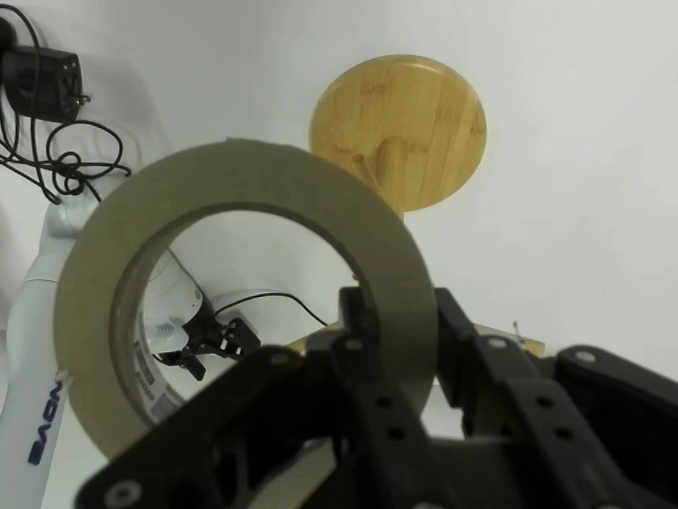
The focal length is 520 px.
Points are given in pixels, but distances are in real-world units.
How far off is pixel 165,39 from pixel 537,237? -> 42.1 cm
Quick one: depth of pixel 568,196? -> 52.8 cm
If I'm looking through this camera, how far away is pixel 263,238? -> 63.5 cm
Guess how far pixel 165,39 is from the lens. -> 45.8 cm
Estimate the distance from the camera to pixel 537,237. -> 56.9 cm
Order pixel 193,439 and pixel 405,51 by distance to the camera: which is closest? -> pixel 193,439
Tell me the distance between the camera and pixel 458,105. -> 45.7 cm
Estimate, in the real 3D scene, the distance from pixel 263,238 to pixel 405,51. -> 28.6 cm
